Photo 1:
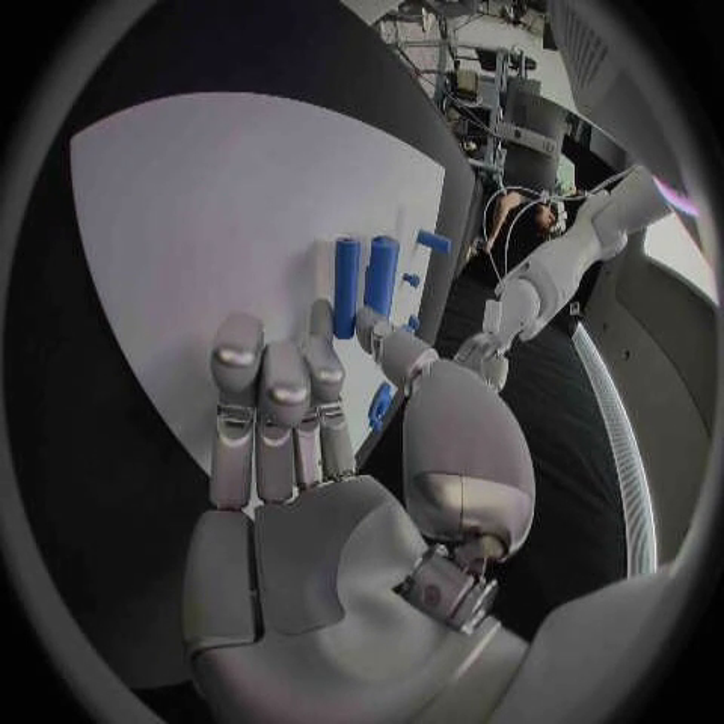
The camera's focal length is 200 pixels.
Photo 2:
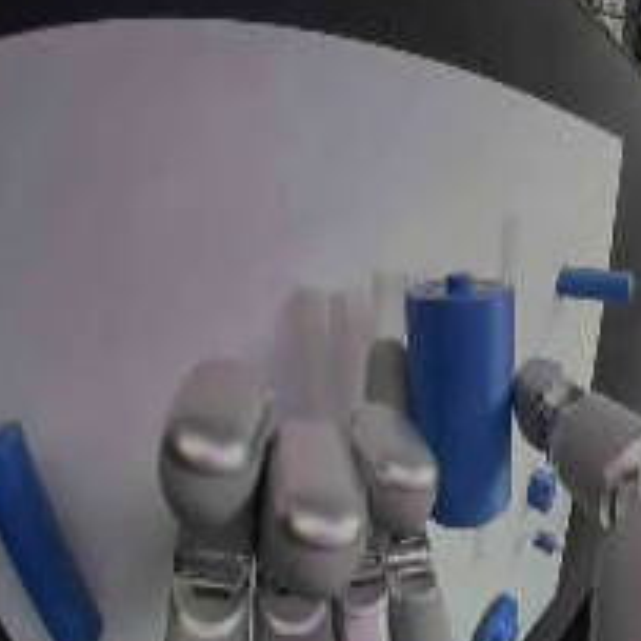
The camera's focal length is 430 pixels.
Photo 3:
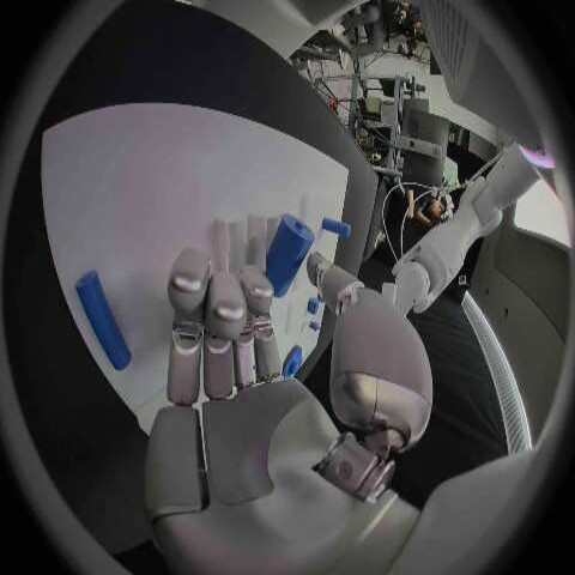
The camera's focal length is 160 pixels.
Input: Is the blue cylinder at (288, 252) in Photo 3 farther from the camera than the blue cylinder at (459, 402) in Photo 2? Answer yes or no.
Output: Yes
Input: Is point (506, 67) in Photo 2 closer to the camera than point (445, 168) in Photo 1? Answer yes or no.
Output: Yes
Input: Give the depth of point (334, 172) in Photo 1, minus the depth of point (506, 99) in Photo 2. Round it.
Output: -8 centimeters
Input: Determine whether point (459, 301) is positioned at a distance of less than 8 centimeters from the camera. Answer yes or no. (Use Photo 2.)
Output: No
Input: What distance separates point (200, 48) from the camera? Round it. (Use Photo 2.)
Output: ~12 centimeters
